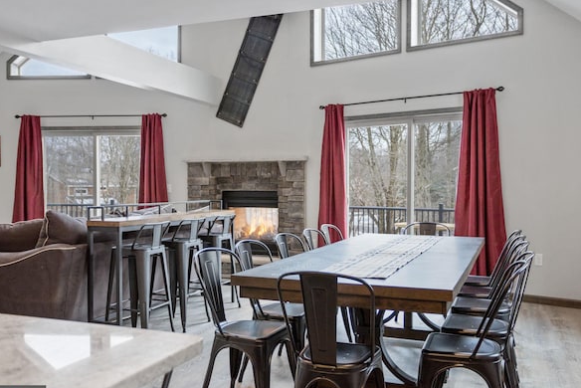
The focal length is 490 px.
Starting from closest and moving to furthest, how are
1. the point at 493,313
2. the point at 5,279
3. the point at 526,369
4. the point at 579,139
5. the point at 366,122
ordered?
1. the point at 493,313
2. the point at 526,369
3. the point at 5,279
4. the point at 579,139
5. the point at 366,122

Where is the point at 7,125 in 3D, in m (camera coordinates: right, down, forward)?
(-4.49, -1.08, 7.85)

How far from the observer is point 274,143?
687cm

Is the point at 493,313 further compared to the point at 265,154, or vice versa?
the point at 265,154

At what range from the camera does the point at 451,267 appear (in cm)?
270

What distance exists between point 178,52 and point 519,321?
583cm

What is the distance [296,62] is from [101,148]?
338cm

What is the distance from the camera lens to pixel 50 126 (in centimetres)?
775

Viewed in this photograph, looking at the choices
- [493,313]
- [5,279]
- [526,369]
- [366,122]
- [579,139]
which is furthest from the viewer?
[366,122]

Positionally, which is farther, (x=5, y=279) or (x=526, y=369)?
(x=5, y=279)

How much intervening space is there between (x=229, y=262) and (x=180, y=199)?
1453 millimetres

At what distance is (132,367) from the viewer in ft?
2.67

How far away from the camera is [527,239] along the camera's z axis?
204 inches

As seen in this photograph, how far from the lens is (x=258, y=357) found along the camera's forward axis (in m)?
2.50

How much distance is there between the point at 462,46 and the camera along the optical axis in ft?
18.0

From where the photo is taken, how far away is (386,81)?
5.99 metres

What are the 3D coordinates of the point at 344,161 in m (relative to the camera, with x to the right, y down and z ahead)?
(0.69, -0.41, 6.28)

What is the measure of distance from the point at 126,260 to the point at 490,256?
3.67 metres

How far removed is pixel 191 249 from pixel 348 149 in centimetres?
268

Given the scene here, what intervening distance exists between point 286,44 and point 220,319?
4909mm

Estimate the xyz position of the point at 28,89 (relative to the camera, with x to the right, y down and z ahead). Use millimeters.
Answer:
(-4139, -1658, 7813)

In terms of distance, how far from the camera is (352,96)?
20.5ft

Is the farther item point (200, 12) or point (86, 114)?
point (86, 114)
